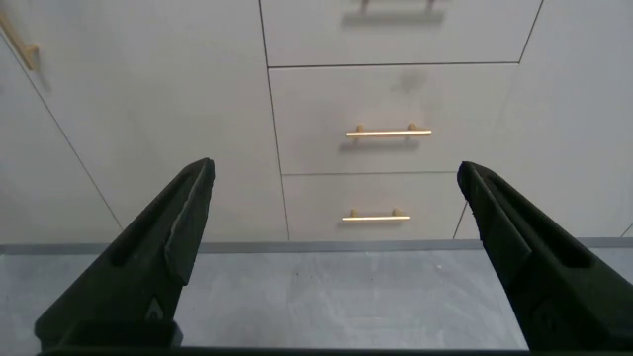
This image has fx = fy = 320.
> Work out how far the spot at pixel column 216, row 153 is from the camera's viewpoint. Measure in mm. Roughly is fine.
640 millimetres
